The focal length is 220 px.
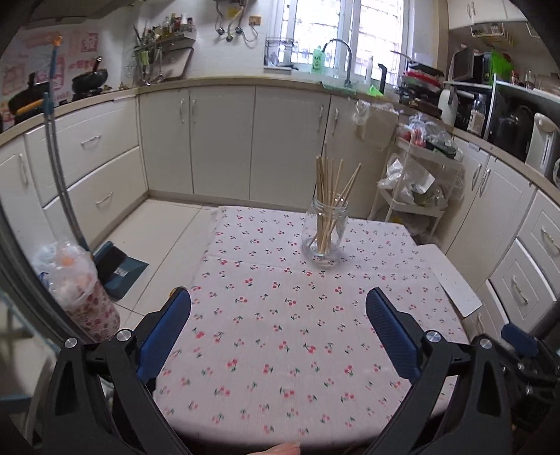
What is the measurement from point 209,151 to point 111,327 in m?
1.019

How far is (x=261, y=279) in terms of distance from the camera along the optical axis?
1.232 ft

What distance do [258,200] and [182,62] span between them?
1.265 metres

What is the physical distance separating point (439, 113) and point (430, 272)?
1.053 m

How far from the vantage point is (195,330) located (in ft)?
0.897

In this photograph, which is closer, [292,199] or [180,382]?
[180,382]

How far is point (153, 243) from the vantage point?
102.5 cm

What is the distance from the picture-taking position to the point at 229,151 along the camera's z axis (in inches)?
44.94

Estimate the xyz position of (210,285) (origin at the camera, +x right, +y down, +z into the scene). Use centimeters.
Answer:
(-11.7, 9.8, 34.6)

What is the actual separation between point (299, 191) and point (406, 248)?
83.3cm

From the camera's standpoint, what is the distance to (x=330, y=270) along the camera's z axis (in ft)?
1.360

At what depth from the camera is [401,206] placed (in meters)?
0.925

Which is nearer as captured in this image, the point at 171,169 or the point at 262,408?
the point at 262,408

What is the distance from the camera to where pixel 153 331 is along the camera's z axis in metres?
0.070

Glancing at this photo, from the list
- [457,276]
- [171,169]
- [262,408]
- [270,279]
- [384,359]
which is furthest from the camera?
[171,169]

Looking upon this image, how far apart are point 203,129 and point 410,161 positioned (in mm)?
1075

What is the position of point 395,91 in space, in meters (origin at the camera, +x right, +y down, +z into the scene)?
(0.908, -1.060, 1.287)

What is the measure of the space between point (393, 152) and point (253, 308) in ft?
3.343

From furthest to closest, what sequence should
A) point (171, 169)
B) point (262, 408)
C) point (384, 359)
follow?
1. point (171, 169)
2. point (384, 359)
3. point (262, 408)

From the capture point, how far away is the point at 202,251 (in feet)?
3.398

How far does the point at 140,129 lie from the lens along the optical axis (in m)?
1.073

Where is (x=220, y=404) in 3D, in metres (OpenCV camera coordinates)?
(-0.071, 0.213, 0.191)

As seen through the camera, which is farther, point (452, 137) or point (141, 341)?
point (452, 137)
